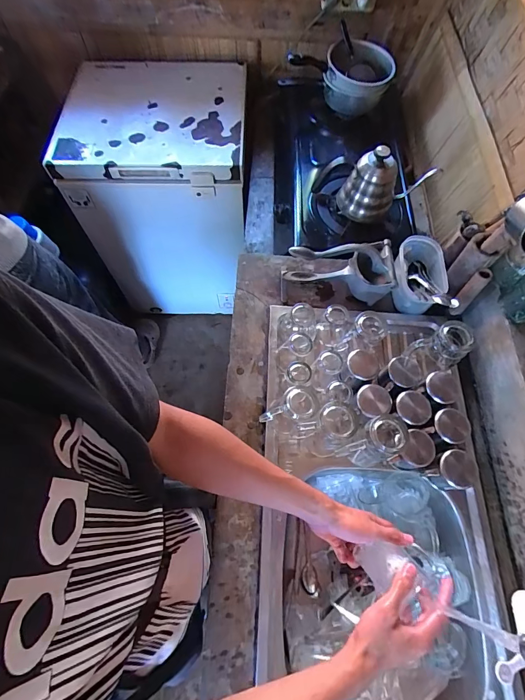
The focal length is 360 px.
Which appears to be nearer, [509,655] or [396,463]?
[509,655]

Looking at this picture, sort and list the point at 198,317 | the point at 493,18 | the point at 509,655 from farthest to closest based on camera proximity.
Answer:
1. the point at 198,317
2. the point at 493,18
3. the point at 509,655

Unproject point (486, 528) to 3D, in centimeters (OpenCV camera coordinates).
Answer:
(38.8, 30.9, 61.8)

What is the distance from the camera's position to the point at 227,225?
4.100 feet

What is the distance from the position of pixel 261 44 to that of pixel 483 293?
1182 millimetres

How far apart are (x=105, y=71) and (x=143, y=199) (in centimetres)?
45.5

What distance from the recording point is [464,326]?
0.67 meters

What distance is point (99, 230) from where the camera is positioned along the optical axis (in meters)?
1.23

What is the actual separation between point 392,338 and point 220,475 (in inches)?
20.76

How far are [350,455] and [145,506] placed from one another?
0.40 metres

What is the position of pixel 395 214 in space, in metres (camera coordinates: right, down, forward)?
(0.352, -0.360, 0.949)

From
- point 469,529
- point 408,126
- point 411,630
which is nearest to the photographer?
point 411,630

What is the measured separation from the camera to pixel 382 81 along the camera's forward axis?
39.98 inches

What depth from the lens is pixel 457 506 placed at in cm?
65.5

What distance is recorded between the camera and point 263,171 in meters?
1.14

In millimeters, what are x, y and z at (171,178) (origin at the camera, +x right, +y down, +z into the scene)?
(-262, -497, 1034)

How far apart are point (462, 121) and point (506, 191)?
1.115 feet

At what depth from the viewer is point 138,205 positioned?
44.33 inches

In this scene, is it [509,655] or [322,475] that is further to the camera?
[322,475]

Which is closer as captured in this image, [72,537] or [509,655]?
[72,537]

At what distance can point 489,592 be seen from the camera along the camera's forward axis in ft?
1.95

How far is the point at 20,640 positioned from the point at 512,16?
1375 millimetres

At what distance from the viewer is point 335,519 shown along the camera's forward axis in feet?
1.62
